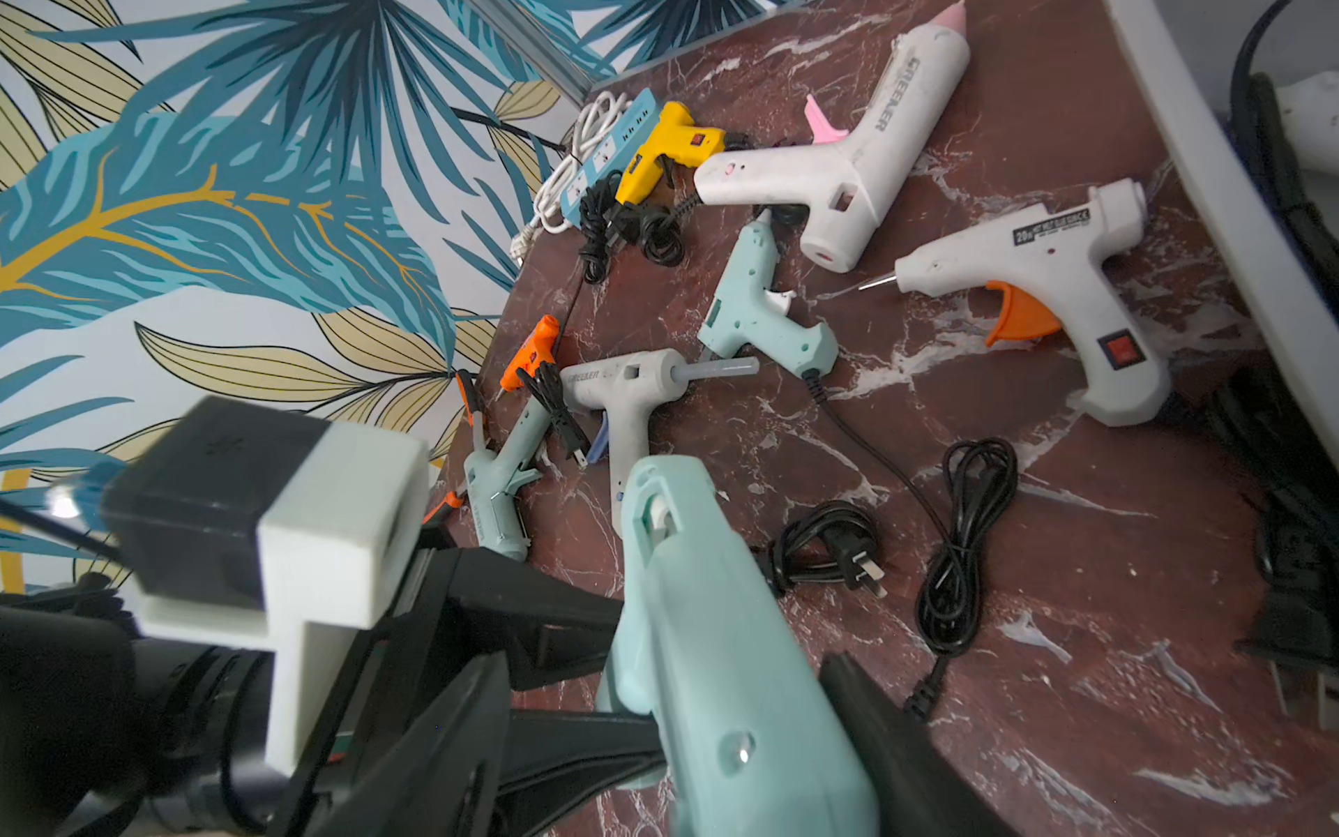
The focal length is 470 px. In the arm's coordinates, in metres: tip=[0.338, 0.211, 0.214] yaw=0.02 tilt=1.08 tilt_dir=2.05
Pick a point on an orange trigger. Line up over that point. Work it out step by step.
Orange trigger: at (1023, 316)
Where the gripper would land: (918, 667)
Gap right in the picture ≈ 0.085 m
Gap up in the picture ≈ 0.149 m
Picture right, in the arm's axes = (cos(yaw), sin(yaw)) = (cos(0.02), sin(0.02)) = (1.000, 0.020)
Picture up, in the arm's axes = (-sin(yaw), cos(yaw)) = (-0.020, 1.000)
Move = gap right × picture right + gap up × picture up = 0.085 × (1.000, 0.020) + 0.149 × (-0.020, 1.000) = (0.082, 0.151) m
New position = tip + move = (0.338, 0.211) + (0.082, 0.151) = (0.420, 0.362) m
Distance to move = √(0.082² + 0.151²) = 0.172 m
Already lined up (within 0.02 m)? 0.172 ≥ 0.02, so no
